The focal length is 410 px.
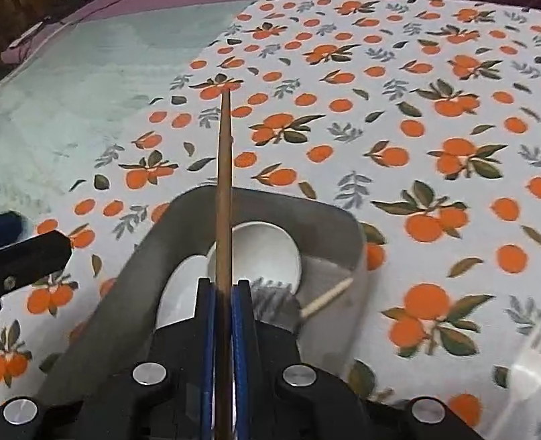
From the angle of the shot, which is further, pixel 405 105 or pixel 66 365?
pixel 405 105

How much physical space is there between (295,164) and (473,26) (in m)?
0.312

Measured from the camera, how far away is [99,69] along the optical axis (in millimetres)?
583

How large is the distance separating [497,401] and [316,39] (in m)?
0.429

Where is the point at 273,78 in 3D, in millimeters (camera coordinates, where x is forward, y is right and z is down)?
(425, 5, -151)

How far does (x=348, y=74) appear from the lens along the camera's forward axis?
1.316 feet

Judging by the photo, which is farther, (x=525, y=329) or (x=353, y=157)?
(x=353, y=157)

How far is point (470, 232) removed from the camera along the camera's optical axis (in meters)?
0.250

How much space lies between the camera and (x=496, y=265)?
22.9 cm

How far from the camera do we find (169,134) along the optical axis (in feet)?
1.306

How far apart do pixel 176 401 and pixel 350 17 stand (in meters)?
0.527

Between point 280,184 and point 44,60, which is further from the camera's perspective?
point 44,60

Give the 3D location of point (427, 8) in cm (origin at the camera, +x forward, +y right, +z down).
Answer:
(47.3, 21.8, -27.6)

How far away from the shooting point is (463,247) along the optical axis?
24.4cm

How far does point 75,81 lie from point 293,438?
0.650m

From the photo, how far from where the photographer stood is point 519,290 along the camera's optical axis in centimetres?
21.5

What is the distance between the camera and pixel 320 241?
9.52 inches

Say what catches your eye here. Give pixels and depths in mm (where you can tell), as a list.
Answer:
- tray [334, 214]: 219 mm
- long brown chopstick [223, 174]
- white fork [534, 355]: 188 mm
- pale chopstick [325, 296]: 242 mm
